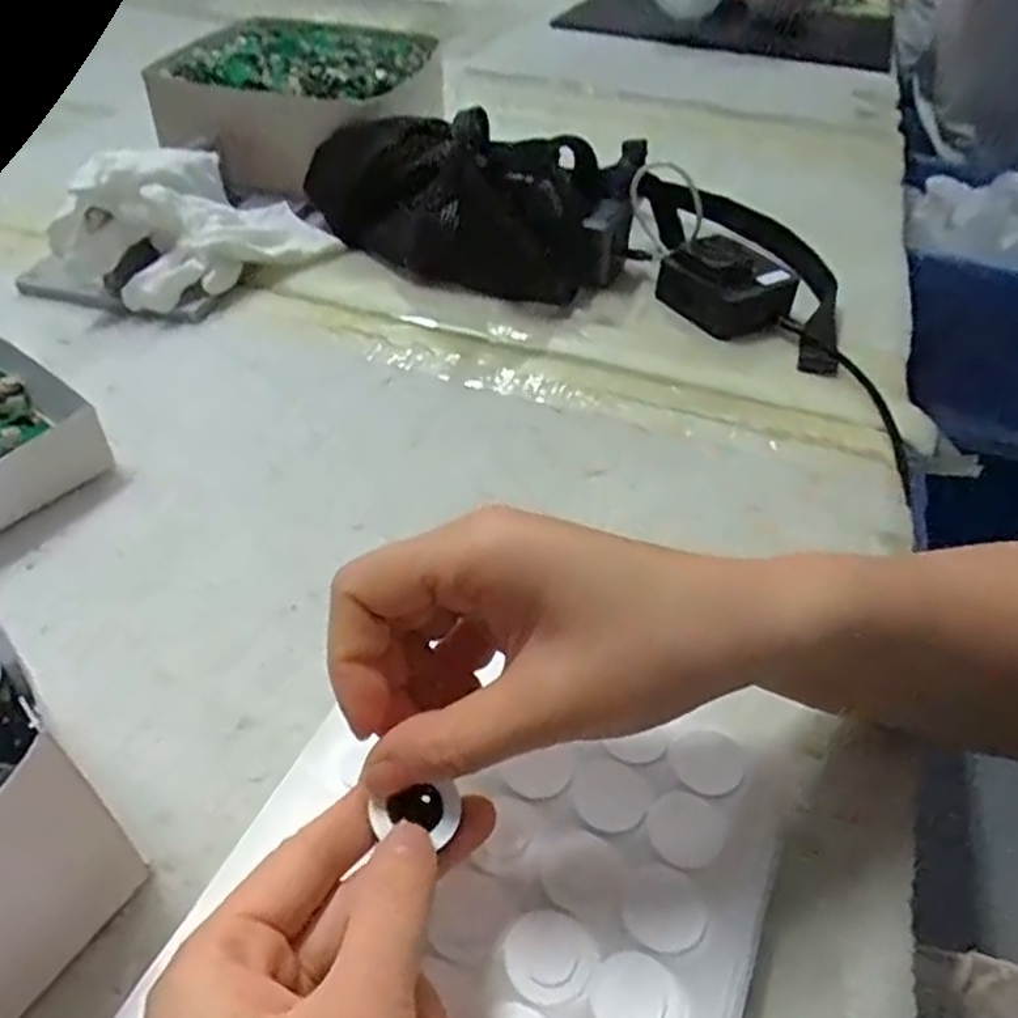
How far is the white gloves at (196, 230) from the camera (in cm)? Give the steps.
Edge pixels: (49, 244), (342, 244)
Real size ≈ 21.2 cm
Size in the image = 342 − 49 = 293 px
Focal length ≈ 790 px
Distance from the camera = focal length × real size / size in the image = 790 × 21.2 / 293 = 57.2 cm
